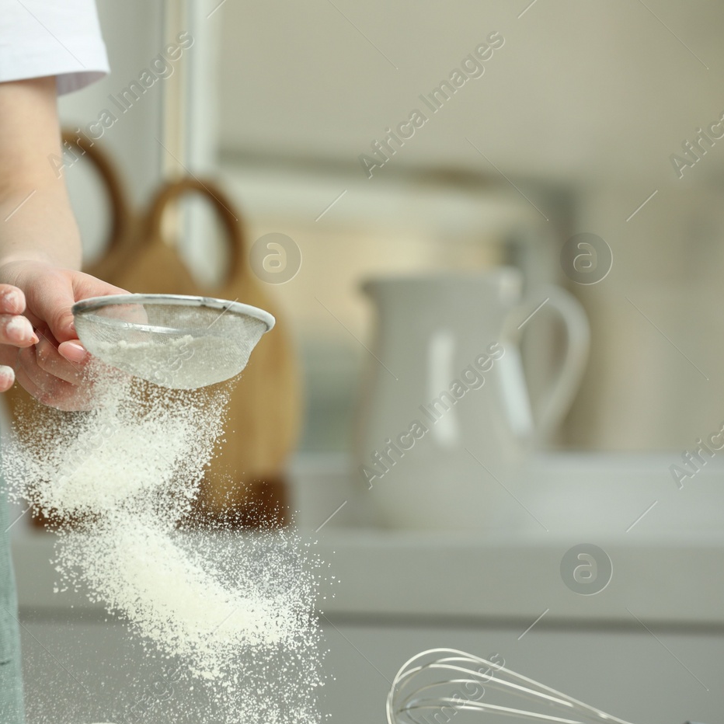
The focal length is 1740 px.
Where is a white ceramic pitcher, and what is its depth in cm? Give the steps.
Location: (457, 398)
Edges: (418, 527), (497, 269)
Size in pixels = sqrt((497 - 418)**2 + (527 - 269)**2) = 270 px
Actual size ~ 23.3 cm
Distance = focal length * actual size / size in pixels = 1740 * 23.3 / 270 = 150.2 cm
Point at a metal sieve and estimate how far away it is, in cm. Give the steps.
Location: (170, 335)
Edges: (74, 323), (257, 343)
Size in pixels = sqrt((257 - 74)**2 + (343 - 323)**2) = 184 px
Actual size ~ 8.8 cm
Distance = focal length * actual size / size in pixels = 1740 * 8.8 / 184 = 83.2 cm
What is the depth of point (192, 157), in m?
1.821
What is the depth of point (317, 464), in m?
1.794
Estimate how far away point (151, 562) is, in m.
0.886
